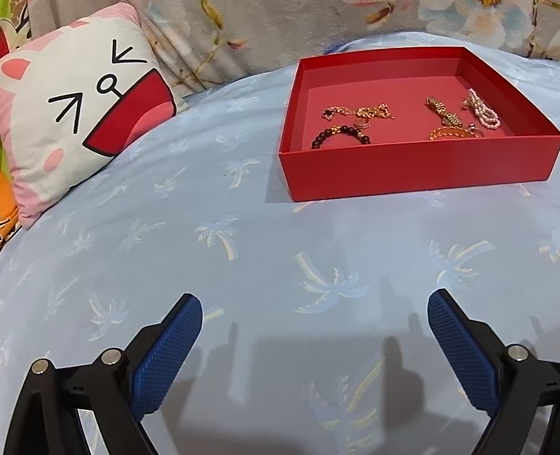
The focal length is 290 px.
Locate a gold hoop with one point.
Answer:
(449, 133)

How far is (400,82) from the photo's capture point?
345 mm

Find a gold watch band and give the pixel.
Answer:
(442, 111)

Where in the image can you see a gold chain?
[360,112]

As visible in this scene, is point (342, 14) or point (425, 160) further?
point (342, 14)

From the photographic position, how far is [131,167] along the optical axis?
38.5cm

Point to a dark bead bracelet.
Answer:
(341,134)

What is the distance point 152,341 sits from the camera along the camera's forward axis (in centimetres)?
7.9

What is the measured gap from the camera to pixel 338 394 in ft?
0.406

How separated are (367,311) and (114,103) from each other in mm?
467

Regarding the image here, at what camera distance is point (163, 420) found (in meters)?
0.128

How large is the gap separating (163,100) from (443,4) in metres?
0.510

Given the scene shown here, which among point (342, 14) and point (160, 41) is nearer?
point (342, 14)

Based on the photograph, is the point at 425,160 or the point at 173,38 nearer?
the point at 425,160

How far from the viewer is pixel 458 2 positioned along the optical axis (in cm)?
30.4

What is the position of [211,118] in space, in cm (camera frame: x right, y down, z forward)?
(-10.4, -15.9, 40.5)

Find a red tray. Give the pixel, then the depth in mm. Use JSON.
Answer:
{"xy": [417, 169], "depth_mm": 198}

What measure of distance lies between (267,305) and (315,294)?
3.0 centimetres

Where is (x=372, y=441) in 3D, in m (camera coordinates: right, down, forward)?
(0.038, 0.098, 0.102)

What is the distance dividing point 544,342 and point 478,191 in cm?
13.5

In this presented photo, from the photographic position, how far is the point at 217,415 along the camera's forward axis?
0.128m

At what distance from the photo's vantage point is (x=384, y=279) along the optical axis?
0.167 metres
